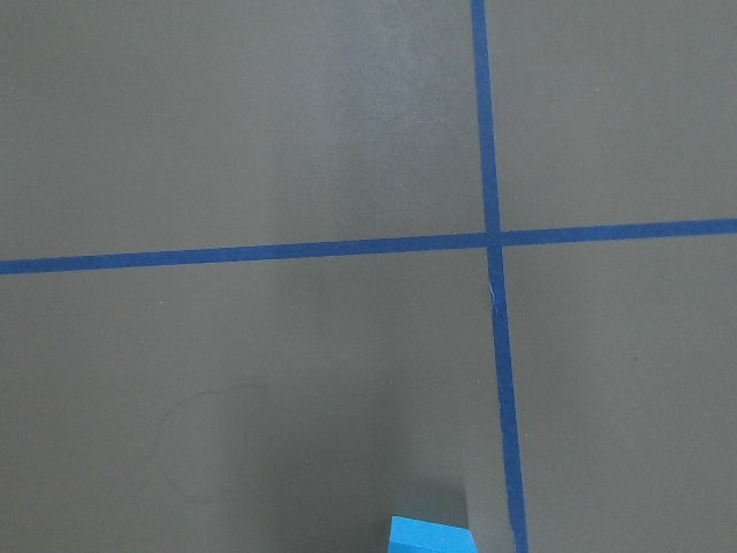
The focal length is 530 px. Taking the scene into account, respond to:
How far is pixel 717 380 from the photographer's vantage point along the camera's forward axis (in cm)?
33.1

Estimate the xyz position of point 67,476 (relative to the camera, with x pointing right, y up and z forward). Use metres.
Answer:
(-0.201, -0.134, 0.352)

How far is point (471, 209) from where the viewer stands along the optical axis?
36.0 centimetres

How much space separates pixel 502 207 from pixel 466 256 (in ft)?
0.135

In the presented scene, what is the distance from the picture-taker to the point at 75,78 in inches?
15.70

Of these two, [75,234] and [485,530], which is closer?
[485,530]

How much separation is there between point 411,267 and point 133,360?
0.200 m

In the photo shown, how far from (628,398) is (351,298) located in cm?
18.6

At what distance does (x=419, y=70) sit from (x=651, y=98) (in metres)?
0.159

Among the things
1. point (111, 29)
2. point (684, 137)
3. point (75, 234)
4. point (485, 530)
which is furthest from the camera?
point (111, 29)

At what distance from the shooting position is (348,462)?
340 millimetres

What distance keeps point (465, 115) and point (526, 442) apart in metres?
0.222

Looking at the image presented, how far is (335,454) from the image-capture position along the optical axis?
1.121ft

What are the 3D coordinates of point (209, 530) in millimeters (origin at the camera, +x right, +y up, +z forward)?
(-102, -164, 340)

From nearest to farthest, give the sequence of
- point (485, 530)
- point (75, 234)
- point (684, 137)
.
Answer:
point (485, 530)
point (684, 137)
point (75, 234)

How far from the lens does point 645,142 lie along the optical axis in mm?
358

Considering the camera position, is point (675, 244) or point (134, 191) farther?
point (134, 191)

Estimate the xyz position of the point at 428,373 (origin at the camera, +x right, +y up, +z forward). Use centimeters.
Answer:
(3.9, -6.4, 34.5)

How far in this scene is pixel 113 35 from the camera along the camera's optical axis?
15.84 inches

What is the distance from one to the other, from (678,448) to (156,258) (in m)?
0.363

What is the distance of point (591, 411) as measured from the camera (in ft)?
1.094

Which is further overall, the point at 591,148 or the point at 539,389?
the point at 591,148

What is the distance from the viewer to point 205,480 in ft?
1.132
